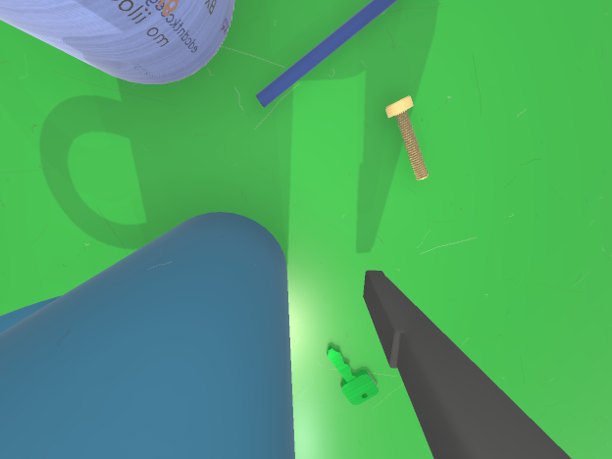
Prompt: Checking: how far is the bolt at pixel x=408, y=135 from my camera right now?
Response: ~11.2 centimetres

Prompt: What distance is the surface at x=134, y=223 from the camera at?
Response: ~11.9 centimetres

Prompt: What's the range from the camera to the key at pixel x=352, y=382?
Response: ~15.4 centimetres

